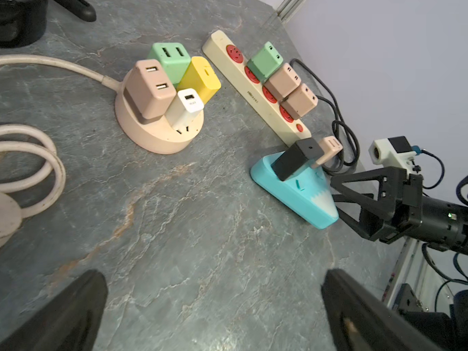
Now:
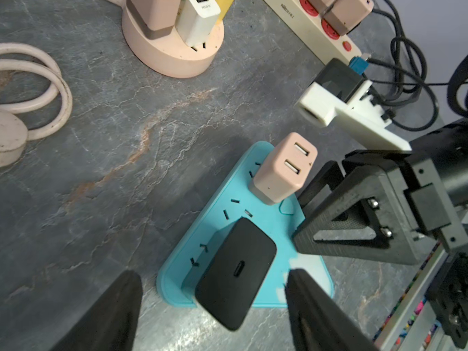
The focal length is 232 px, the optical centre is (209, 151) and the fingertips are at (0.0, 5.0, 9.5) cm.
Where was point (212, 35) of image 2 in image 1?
[195, 121]
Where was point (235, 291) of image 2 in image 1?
out of view
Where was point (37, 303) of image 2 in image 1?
out of view
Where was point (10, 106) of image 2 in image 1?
[4, 186]
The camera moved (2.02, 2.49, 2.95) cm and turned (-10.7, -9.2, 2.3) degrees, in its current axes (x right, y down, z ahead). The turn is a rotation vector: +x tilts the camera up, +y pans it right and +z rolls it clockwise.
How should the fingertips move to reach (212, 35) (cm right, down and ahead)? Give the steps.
Match in image 1: (195, 121)
Lens distortion: small, but non-square pixels can throw off triangulation
Depth by eye ≈ 23.6 cm
Right of the camera ≈ 0.3 cm
Down from the camera ≈ -11.1 cm
From the fingertips = (right, down, depth) - fingertips = (0.3, -11.1, 23.6) - (0.0, 5.0, 9.5) = (0.3, -16.1, 14.1) cm
Between the fingers? no
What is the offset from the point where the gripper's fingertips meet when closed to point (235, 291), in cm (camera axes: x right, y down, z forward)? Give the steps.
Match in image 1: out of view, so can't triangulate
Depth by eye ≈ 12.0 cm
Right of the camera ≈ 1.3 cm
Down from the camera ≈ 6.8 cm
From the fingertips = (right, down, depth) - fingertips = (1.3, 6.8, 12.0) - (0.0, 5.0, 9.5) = (1.3, 1.8, 2.5) cm
Between the fingers? no
